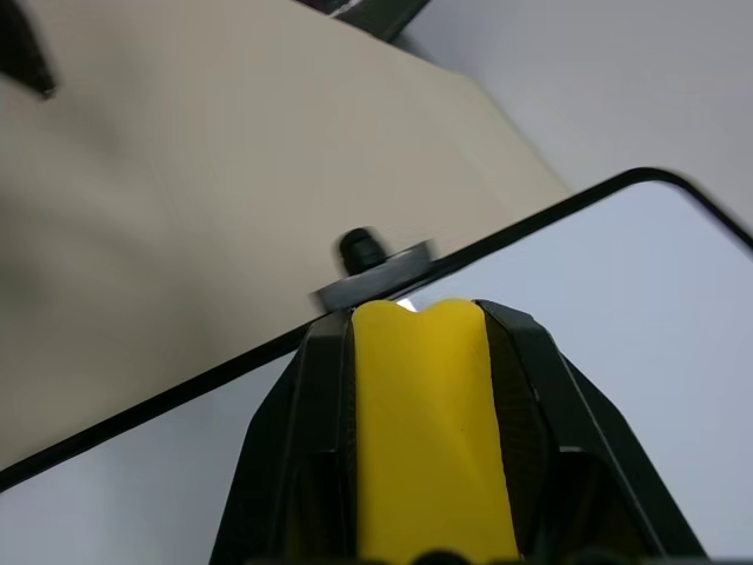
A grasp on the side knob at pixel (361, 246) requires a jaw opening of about 1.2 cm.
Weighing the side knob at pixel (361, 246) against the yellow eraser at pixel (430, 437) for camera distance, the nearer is the yellow eraser.
